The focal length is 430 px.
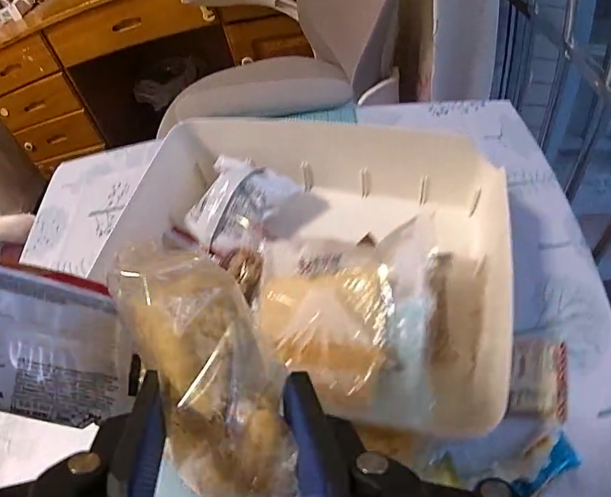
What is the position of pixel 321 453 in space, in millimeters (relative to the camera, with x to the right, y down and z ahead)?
(5, 43, 83)

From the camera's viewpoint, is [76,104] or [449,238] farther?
[76,104]

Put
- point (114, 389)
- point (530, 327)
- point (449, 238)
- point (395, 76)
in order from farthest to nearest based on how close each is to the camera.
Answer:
point (395, 76) → point (449, 238) → point (530, 327) → point (114, 389)

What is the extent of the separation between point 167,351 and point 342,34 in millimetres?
678

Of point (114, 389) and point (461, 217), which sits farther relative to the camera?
point (461, 217)

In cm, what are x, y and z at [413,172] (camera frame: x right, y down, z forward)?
(10.3, -7.1, 38.5)

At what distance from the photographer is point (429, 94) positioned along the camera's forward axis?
0.594 meters

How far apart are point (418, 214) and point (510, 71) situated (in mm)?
535

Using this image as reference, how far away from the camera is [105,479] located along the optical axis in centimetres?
6.7

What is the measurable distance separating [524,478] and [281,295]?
0.761ft

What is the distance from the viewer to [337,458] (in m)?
0.081

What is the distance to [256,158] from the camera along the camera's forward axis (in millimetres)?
421

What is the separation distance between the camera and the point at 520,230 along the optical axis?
15.10 inches

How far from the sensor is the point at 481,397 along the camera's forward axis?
260 mm

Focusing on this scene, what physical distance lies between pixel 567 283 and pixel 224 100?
0.442 meters

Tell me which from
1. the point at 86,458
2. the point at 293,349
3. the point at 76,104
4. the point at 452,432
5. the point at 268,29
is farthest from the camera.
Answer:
the point at 76,104

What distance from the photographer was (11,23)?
3.189ft

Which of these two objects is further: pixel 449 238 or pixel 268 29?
pixel 268 29

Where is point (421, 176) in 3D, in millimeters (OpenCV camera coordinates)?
(112, -68, 386)

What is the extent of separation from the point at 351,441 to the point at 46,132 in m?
1.453

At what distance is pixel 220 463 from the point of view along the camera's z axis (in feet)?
0.340

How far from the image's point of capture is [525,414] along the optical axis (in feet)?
0.921

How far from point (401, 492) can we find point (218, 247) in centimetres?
32.7
